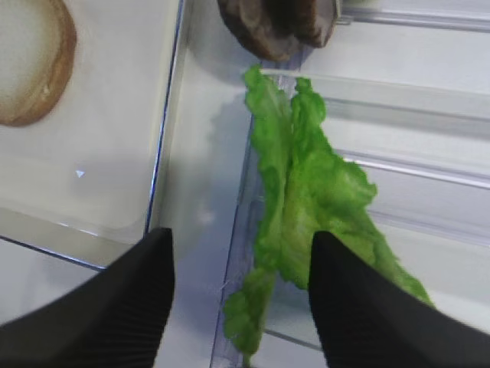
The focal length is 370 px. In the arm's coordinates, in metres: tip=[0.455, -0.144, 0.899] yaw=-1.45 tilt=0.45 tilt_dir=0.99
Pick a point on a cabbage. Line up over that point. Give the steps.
Cabbage: pixel (336, 199)
Where the gripper would land: (302, 203)
Gap right in the image ≈ 0.028 m
Gap up in the image ≈ 0.018 m
Image right, in the arm's axes = (cos(yaw), sin(yaw)) = (cos(-1.45), sin(-1.45)) = (0.121, -0.993)
Image up, in the arm's axes = (-sin(yaw), cos(yaw)) = (0.993, 0.121)
Move = gap right × image right + gap up × image up = 0.028 × (0.121, -0.993) + 0.018 × (0.993, 0.121) = (0.021, -0.026) m
Target = tip + move = (0.455, -0.144) + (0.021, -0.026) = (0.476, -0.170) m
Length of the move = √(0.021² + (-0.026)²) = 0.033 m
Lined up before the move (within 0.02 m)? 0.033 ≥ 0.02, so no
